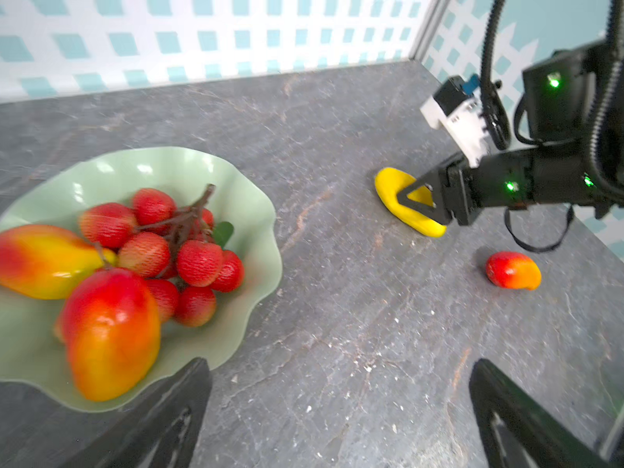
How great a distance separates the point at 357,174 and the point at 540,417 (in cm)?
38.4

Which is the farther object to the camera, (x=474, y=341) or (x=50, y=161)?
(x=50, y=161)

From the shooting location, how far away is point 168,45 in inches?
17.32

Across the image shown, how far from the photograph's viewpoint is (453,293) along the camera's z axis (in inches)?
13.56

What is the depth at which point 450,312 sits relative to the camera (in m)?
0.330

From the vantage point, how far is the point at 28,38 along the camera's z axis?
14.58 inches

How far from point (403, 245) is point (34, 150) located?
0.478m

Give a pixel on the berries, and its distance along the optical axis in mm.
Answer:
(186, 250), 242 mm

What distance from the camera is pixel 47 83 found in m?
0.414

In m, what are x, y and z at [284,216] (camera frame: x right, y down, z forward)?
(-0.035, -0.023, 0.361)

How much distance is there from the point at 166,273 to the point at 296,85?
1.327ft

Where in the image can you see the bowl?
(12, 336)

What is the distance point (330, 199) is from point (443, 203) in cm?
15.9

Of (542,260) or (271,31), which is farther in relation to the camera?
(271,31)

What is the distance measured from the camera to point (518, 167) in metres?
0.241

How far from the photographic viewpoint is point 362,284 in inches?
13.00

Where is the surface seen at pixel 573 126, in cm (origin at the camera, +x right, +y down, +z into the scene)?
(21.2, -8.1, 18.8)

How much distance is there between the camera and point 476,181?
0.891 ft

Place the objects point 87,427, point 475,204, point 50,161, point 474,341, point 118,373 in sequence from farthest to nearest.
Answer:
point 50,161 > point 474,341 > point 475,204 > point 87,427 > point 118,373
